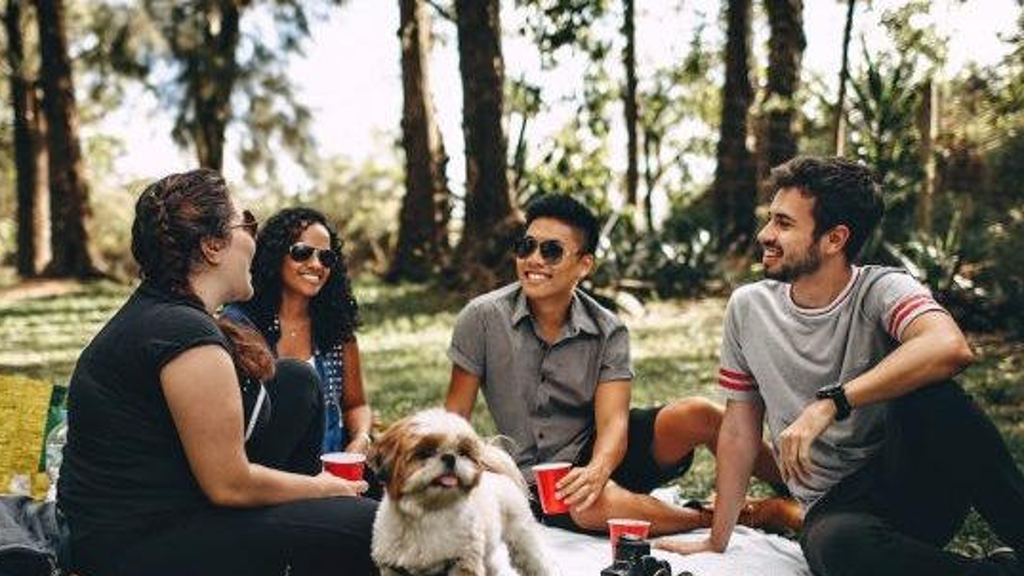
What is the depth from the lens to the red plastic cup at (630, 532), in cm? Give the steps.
Opposite edges: (608, 530), (650, 530)
Physical size across the line of sight: about 16.6 cm
Size in the image = 650 - 608 = 42 px
Focal length: about 1050 px
Distance from the camera = focal length * physical size / size in the image = 1050 * 16.6 / 42 = 415.0 cm
